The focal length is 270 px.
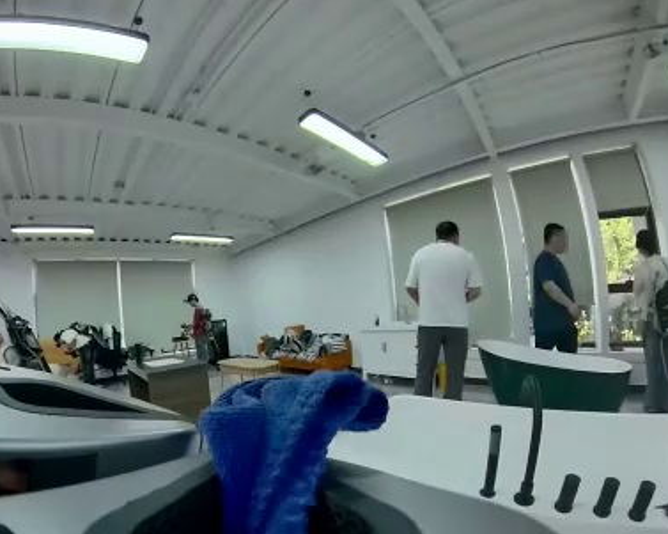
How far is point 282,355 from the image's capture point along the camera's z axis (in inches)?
171.00

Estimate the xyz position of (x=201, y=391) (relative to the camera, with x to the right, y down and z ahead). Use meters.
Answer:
(-0.961, 0.910, 1.678)

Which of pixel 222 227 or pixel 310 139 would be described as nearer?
pixel 310 139

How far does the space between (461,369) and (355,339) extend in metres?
2.270

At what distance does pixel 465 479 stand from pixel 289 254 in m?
4.681

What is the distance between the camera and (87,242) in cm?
350.8

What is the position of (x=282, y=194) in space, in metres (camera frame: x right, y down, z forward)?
(-0.759, -1.146, 4.174)

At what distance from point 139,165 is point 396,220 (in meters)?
3.515

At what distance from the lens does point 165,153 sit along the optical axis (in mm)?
2520

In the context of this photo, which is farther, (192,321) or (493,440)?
(192,321)

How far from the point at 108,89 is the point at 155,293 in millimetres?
3735

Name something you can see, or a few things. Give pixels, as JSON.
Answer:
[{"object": "cloth", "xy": [271, 513]}]

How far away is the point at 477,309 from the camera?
11.365 feet

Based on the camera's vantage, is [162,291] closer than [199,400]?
No

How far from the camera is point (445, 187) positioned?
3.777 m

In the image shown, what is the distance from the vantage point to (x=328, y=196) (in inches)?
178.77

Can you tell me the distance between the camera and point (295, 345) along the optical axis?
4.382 metres

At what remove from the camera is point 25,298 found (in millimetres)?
2575
